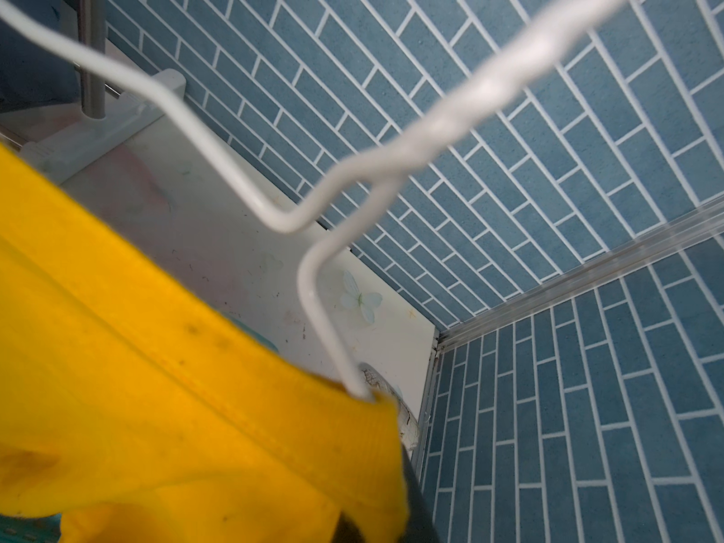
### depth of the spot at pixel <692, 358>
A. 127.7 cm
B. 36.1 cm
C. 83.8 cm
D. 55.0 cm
B

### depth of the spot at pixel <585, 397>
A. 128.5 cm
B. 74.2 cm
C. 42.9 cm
C

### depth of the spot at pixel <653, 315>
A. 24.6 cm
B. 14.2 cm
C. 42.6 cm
C

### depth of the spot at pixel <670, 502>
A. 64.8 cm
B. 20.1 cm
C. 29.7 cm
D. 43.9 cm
C

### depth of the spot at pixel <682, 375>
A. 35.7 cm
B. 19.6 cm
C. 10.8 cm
A

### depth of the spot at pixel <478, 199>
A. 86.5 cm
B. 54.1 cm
B

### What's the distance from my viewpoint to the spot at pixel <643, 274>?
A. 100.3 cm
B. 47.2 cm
B

